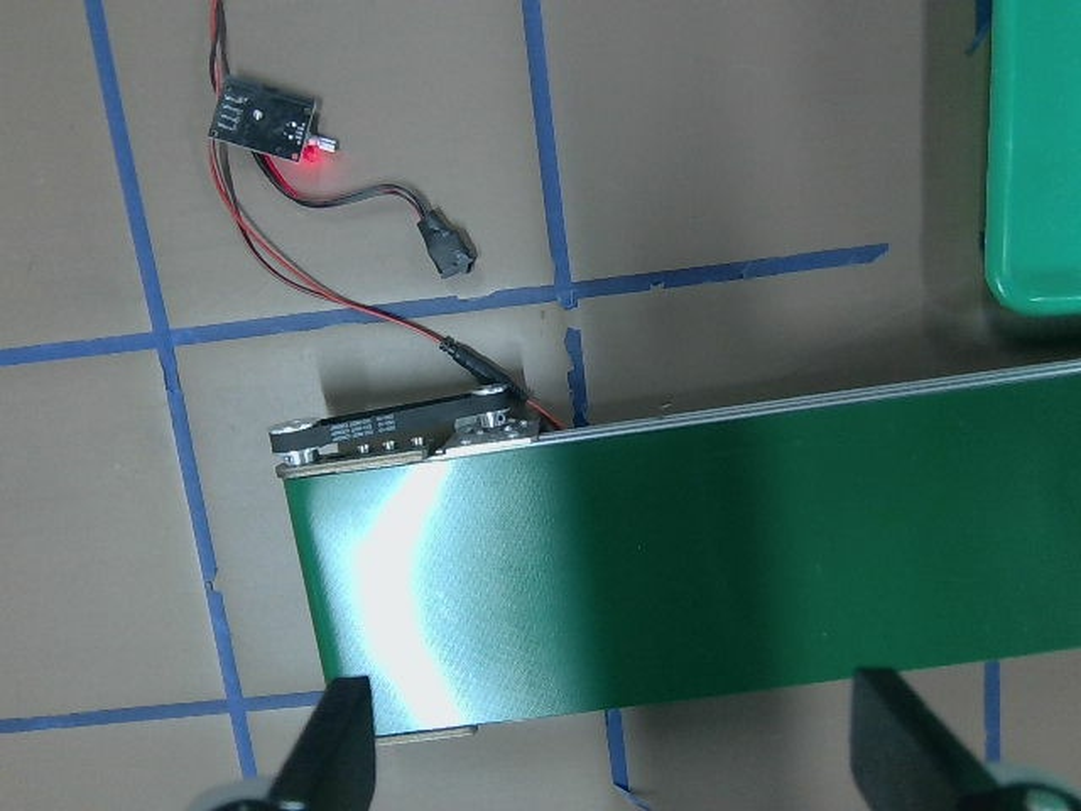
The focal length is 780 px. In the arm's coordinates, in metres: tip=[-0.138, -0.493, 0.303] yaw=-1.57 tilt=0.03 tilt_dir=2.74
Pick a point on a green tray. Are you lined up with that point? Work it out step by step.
Green tray: at (1034, 159)
Where the gripper would land: (578, 456)
Offset right in the image ≈ 0.257 m
Offset up in the image ≈ 0.152 m
Image right, in the arm's axes = (cos(yaw), sin(yaw)) = (cos(-1.57), sin(-1.57)) = (0.001, -1.000)
Image up, in the arm's axes = (-sin(yaw), cos(yaw)) = (1.000, 0.001)
Move = offset right × image right + offset up × image up = 0.257 × (0.001, -1.000) + 0.152 × (1.000, 0.001) = (0.152, -0.257) m
Goal = tip + move = (-0.138, -0.493) + (0.152, -0.257) = (0.014, -0.750) m
Distance to move = √(0.152² + (-0.257)²) = 0.299 m
Lined up (within 0.02 m)? 0.299 ≥ 0.02, so no
